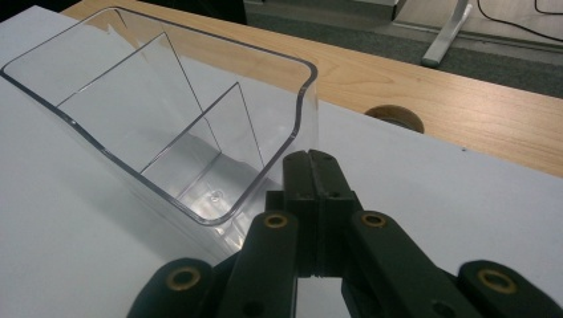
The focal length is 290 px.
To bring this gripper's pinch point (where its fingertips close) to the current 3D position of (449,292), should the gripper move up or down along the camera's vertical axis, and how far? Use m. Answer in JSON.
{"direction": "down", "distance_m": 0.017}

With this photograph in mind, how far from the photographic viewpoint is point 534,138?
209mm

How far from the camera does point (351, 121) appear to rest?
21.4cm

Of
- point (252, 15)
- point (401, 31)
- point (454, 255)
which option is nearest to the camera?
point (454, 255)

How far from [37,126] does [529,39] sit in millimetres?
1685

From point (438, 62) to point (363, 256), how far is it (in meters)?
1.339

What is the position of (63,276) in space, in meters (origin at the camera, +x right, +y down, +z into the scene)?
(-0.130, 0.070, 0.170)

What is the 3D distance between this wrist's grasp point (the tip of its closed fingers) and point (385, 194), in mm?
85

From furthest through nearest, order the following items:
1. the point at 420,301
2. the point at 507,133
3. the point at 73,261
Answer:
the point at 507,133, the point at 73,261, the point at 420,301

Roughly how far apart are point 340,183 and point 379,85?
0.672 feet

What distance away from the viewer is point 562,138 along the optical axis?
0.206 m

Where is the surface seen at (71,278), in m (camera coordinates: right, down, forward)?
(-0.124, 0.071, 0.169)

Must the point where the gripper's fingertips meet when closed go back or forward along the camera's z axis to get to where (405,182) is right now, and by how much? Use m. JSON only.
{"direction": "forward", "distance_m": 0.067}

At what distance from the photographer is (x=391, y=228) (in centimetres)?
6.8

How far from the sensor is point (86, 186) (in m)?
0.209

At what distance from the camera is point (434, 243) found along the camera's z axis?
0.509 ft

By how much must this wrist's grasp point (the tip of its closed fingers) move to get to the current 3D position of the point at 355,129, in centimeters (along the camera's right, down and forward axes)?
(4.5, -2.8, 9.7)

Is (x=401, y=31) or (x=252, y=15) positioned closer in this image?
(x=401, y=31)

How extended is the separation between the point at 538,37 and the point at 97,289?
1.718 m

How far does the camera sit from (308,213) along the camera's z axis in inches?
3.11

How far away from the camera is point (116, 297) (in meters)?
0.159

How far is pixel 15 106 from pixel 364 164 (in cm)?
33.3

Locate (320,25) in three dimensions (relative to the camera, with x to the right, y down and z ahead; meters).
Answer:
(0.206, -0.691, 1.495)

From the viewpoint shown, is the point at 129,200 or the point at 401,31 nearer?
the point at 129,200

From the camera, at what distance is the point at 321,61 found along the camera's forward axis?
296 millimetres

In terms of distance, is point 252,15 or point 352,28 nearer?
point 352,28

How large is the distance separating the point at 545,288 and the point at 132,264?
8.48 inches
